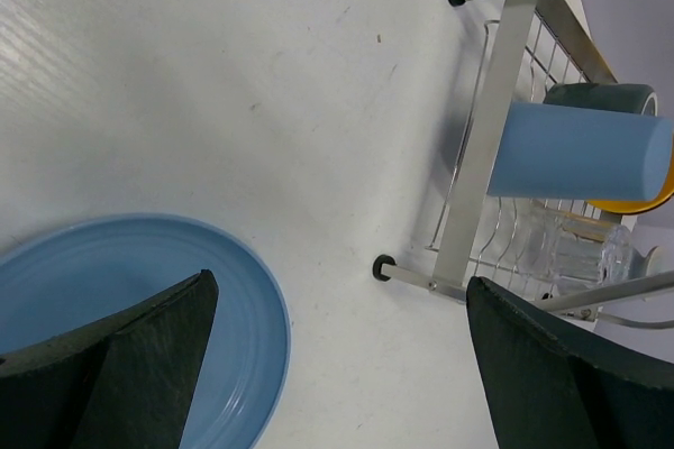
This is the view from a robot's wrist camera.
Q1. If a spotlight crossed the photo starting at the right edge, would it light the blue cup before or after lighting the centre?
A1. Before.

Q2. Suppose the planner flips the frame vertically. Which side, left or right, holds the blue plate @ (96, 267)?
A2. Left.

